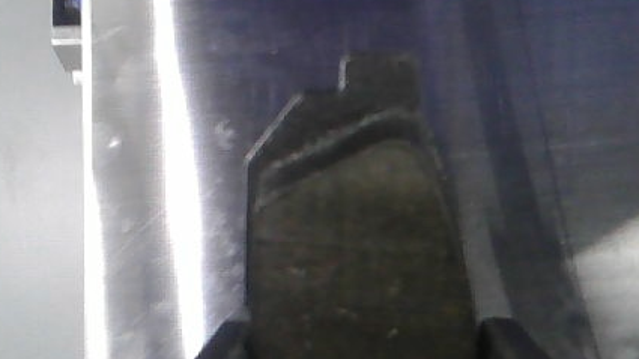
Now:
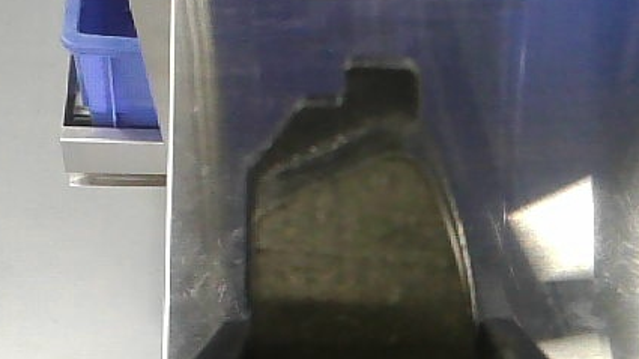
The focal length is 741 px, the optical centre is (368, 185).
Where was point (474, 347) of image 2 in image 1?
on the gripper
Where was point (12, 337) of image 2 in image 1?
[48, 216]
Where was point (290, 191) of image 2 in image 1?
moved
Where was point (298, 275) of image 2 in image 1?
moved
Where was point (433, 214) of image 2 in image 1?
moved
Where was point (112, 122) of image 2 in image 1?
hidden
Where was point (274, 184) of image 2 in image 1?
moved
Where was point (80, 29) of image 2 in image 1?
out of view
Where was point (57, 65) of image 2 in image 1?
out of view
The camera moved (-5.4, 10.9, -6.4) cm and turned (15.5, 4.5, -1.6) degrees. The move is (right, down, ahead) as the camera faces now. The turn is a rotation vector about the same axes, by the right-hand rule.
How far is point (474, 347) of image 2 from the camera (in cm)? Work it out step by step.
In image 1: it moves with the camera, so can't triangulate
Depth by eye ~ 11.3 cm
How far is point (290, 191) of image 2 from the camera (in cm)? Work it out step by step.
In image 1: it moved, so can't triangulate
Depth by eye ~ 10.6 cm
